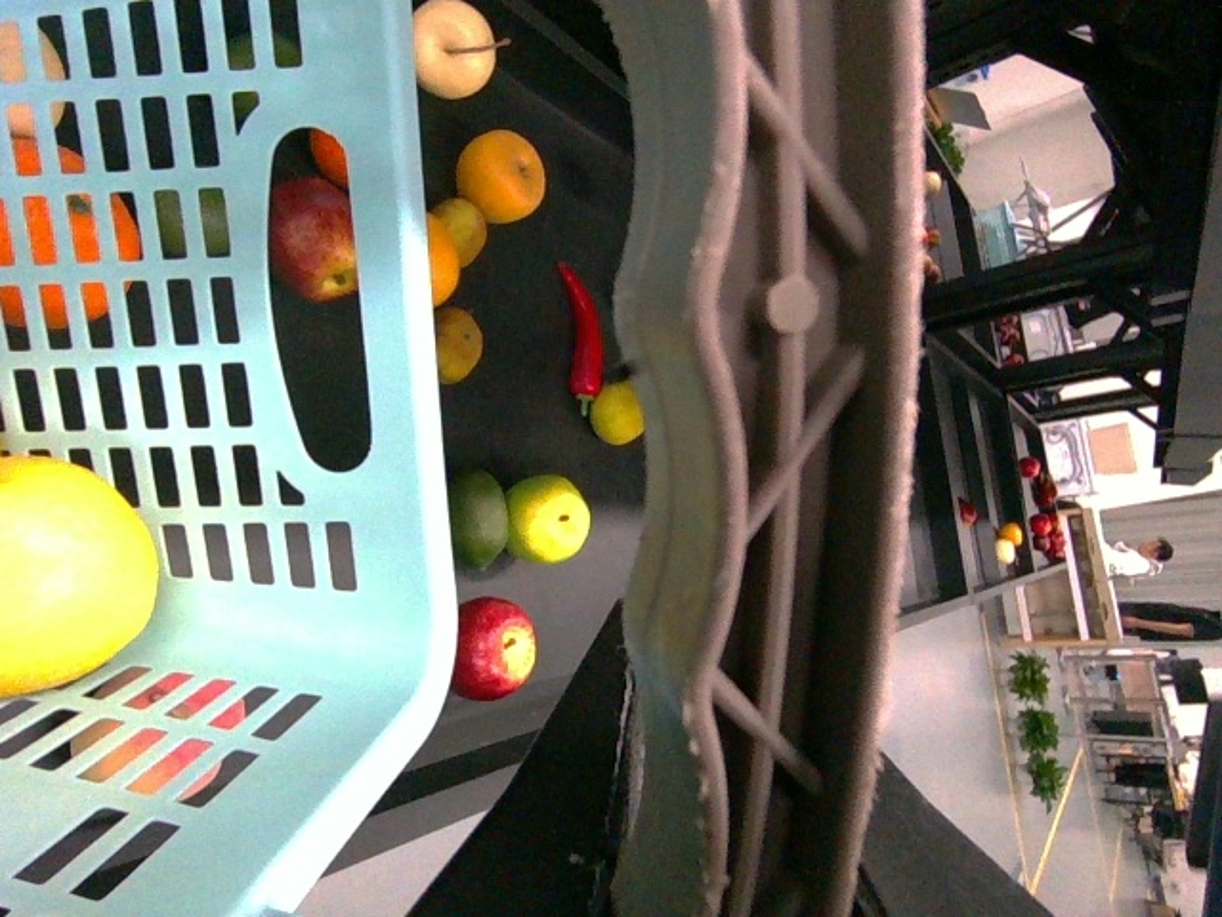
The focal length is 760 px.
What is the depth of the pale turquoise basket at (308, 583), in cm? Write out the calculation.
Actual size ≈ 12.1 cm
Edges: (75, 458), (442, 458)
Apparent size = 442 - 75 = 367 px
Depth = focal length * actual size / apparent size = 760 * 12.1 / 367 = 25.1 cm
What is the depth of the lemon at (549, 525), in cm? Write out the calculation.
Actual size ≈ 7.3 cm
Edges: (547, 474), (551, 562)
Apparent size = sqrt((551 - 547)^2 + (562 - 474)^2) = 88 px
Depth = focal length * actual size / apparent size = 760 * 7.3 / 88 = 63.0 cm
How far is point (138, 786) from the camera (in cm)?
20.3
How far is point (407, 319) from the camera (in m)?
0.22
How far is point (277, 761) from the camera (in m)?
0.20
